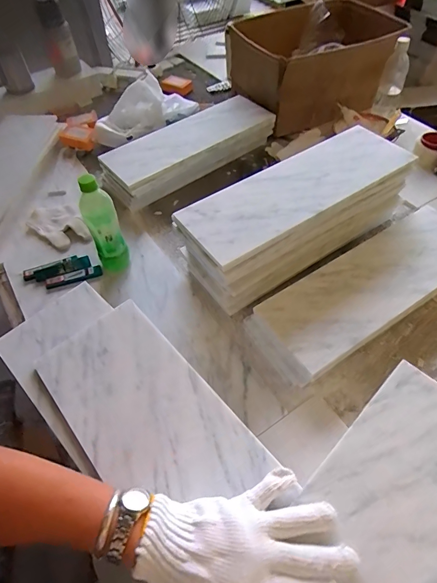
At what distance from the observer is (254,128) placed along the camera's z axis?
3.162 feet

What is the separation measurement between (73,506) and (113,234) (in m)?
0.505

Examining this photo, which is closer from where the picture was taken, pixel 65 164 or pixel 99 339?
pixel 99 339

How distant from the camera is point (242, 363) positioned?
0.641 m

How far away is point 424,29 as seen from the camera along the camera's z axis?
203.6 centimetres

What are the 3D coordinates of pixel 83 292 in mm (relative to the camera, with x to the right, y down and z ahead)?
(-198, 2, 539)

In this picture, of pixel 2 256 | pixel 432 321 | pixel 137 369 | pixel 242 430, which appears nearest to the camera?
pixel 242 430

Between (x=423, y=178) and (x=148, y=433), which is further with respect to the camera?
(x=423, y=178)

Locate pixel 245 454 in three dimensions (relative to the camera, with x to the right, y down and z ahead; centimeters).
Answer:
(2.9, 17.5, 39.5)

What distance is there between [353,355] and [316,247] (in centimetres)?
21.7

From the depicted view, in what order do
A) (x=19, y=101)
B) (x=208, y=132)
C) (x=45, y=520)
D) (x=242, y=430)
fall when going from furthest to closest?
1. (x=19, y=101)
2. (x=208, y=132)
3. (x=242, y=430)
4. (x=45, y=520)

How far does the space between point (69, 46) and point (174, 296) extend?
104.0 cm

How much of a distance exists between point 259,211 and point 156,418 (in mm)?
379

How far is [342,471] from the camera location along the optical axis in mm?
372

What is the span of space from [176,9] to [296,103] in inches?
44.53

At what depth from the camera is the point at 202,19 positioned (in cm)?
190.3

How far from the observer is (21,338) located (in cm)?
51.2

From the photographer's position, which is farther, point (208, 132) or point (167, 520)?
point (208, 132)

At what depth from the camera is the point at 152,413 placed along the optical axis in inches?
17.07

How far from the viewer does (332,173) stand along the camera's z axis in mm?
671

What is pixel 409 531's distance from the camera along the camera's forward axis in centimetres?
34.1

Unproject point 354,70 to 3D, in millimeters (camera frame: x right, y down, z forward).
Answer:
(357, -582, 966)

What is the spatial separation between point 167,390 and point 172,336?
238 millimetres
